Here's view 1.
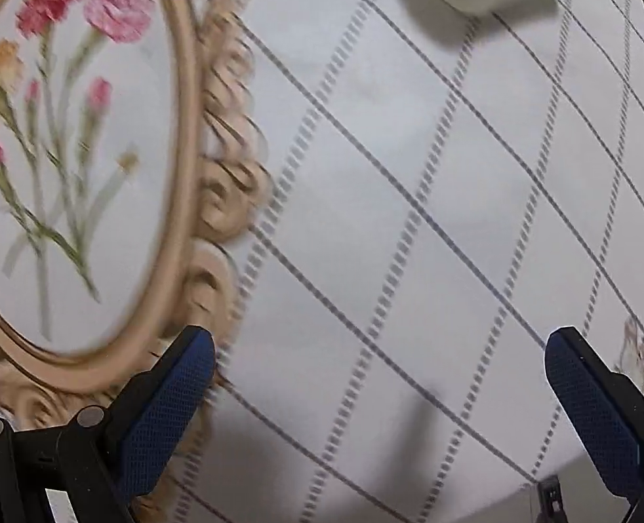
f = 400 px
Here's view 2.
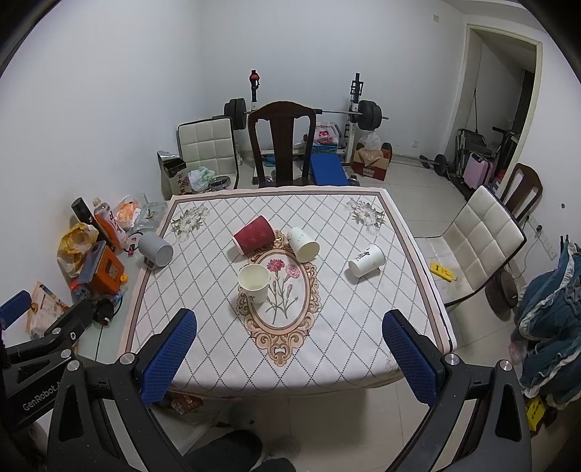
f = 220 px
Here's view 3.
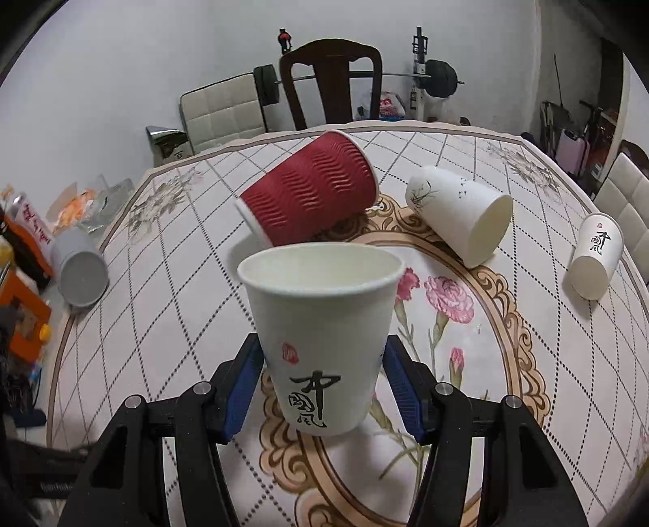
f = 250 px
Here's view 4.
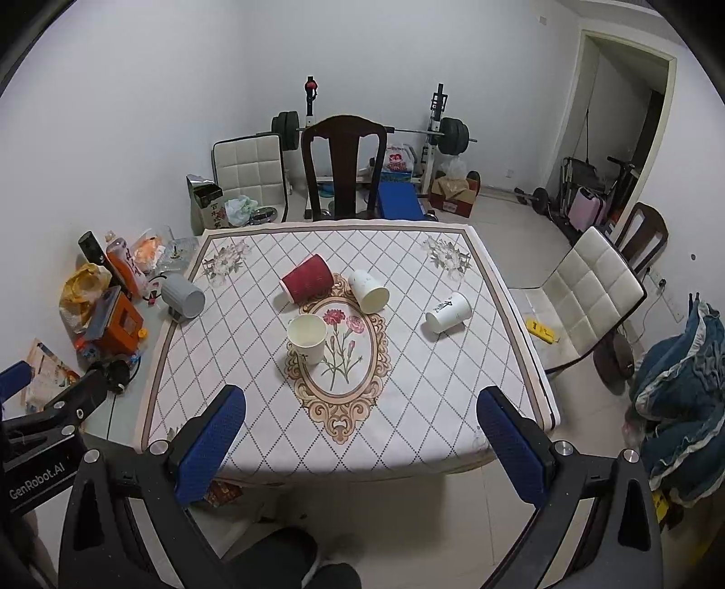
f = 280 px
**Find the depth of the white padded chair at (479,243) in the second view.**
32.4 inches

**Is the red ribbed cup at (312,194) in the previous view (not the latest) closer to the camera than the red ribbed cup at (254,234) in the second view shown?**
yes

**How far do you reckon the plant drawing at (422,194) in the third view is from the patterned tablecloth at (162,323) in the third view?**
10.4 inches

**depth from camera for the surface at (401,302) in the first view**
6.8 inches

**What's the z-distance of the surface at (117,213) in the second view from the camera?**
27.7 inches

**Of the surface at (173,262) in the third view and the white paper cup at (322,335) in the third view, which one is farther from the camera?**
the surface at (173,262) in the third view

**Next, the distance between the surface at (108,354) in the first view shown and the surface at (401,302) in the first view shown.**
5.2 inches

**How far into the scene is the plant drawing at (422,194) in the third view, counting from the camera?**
8.0 inches

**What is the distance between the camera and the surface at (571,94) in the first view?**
7.1 inches

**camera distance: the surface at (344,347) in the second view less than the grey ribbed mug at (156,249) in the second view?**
yes

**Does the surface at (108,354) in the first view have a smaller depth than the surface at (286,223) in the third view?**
yes

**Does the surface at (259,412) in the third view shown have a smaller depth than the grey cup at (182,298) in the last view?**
yes

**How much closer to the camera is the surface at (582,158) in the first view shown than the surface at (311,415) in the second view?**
26.7 inches

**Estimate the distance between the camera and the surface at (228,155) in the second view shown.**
56.5 inches

